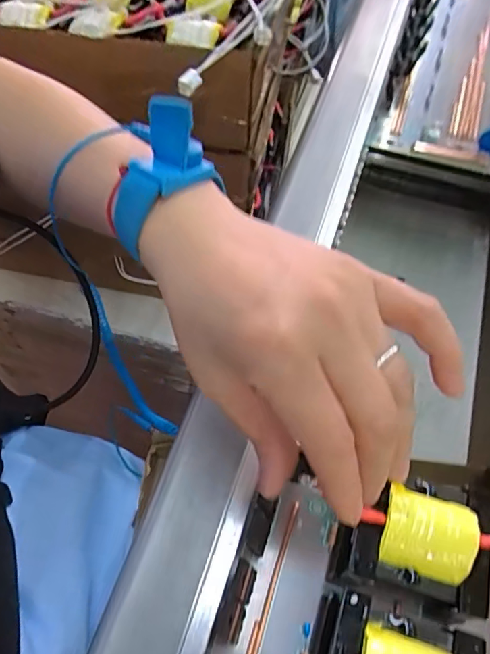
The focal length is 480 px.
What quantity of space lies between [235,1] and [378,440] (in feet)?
1.22

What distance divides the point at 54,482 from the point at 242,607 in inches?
7.64

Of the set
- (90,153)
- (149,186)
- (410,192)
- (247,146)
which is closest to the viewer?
(149,186)

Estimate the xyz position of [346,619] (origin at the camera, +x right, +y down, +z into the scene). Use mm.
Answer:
(40, 115, 178)

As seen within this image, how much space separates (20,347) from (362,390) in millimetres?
617

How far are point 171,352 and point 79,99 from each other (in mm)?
329

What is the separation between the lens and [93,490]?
353 mm

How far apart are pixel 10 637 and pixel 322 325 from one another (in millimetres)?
266

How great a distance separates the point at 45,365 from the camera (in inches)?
26.34

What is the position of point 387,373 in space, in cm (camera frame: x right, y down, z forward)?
(5.1, 1.8, 17.9)

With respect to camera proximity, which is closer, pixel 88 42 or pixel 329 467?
pixel 329 467

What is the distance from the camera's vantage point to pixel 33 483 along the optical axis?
32.9 cm

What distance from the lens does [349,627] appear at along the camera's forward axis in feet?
0.58

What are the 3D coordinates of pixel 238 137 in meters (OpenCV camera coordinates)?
(-0.007, -0.142, 0.393)

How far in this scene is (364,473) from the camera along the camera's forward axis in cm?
18.3

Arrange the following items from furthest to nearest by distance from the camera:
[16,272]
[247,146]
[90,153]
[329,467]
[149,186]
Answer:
[16,272] > [247,146] > [90,153] > [149,186] > [329,467]

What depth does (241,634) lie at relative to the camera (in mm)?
202

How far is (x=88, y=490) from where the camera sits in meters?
0.35

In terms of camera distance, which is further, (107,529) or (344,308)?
(107,529)

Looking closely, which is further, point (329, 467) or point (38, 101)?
point (38, 101)

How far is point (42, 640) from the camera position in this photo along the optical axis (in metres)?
0.25

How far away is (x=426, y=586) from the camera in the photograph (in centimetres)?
19.3

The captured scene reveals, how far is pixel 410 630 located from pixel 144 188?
0.21 meters
